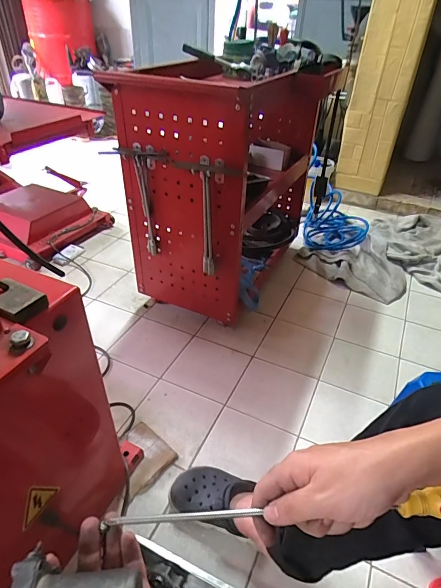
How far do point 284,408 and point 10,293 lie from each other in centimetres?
76.8

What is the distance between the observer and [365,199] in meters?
2.23

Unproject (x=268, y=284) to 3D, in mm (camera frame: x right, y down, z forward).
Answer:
(191, -39, 1514)

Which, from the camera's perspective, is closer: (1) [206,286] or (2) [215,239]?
(2) [215,239]

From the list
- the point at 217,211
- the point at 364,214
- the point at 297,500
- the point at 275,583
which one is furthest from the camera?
the point at 364,214

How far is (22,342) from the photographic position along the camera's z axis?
1.367 feet

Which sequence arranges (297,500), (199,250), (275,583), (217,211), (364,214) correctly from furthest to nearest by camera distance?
(364,214)
(199,250)
(217,211)
(275,583)
(297,500)

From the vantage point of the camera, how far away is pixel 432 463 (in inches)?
10.55

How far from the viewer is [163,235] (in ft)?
3.69

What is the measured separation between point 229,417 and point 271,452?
13.7cm

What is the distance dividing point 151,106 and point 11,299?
63.8 centimetres

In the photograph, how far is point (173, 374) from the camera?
1.11m

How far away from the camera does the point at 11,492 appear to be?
2.696ft

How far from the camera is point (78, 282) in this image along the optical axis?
1.47 m

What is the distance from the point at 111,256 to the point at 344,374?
1067mm

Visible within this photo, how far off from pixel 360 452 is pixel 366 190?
85.30 inches

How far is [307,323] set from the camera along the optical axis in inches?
51.56

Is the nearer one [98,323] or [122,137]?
[122,137]

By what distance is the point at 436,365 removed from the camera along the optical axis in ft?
3.88

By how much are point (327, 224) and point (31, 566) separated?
1.80m

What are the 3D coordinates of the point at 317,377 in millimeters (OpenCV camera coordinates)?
(285, 244, 1115)

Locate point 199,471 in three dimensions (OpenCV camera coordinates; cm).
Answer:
(-4.5, 38.0, 81.5)
